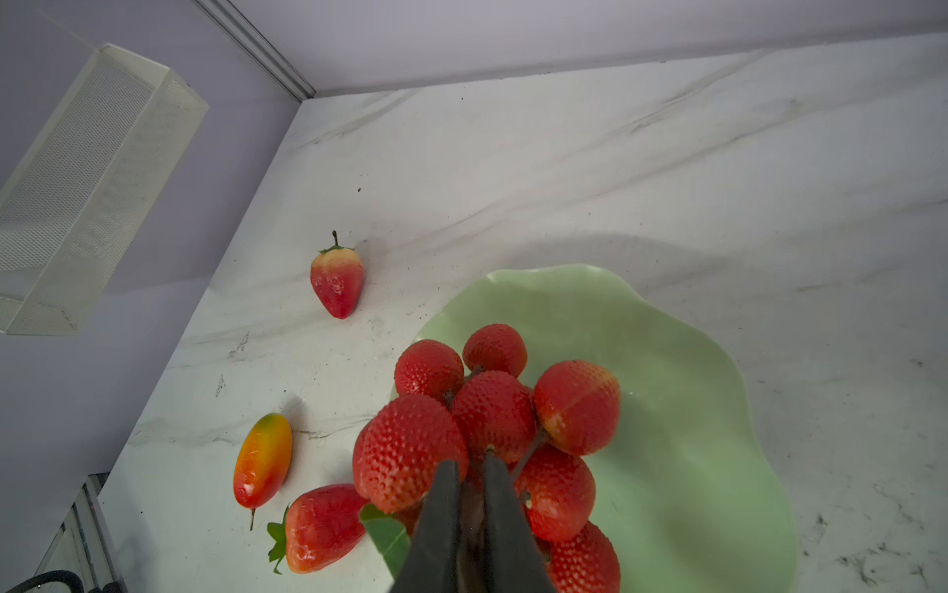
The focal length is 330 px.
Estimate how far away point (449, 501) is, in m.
0.075
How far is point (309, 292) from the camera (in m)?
0.437
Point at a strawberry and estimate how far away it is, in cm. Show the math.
Location: (337, 273)
Edge pixels: (317, 295), (358, 256)
Apparent span = sqrt((358 - 317)^2 + (295 - 256)^2) = 57 px
Real span: about 6.0 cm
Depth = focal length * real span / apparent span = 330 * 6.0 / 57 = 34.7 cm
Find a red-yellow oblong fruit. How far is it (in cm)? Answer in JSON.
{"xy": [261, 468], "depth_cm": 32.4}
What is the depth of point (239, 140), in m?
0.607
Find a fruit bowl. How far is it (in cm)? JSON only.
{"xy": [692, 515], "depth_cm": 17.6}
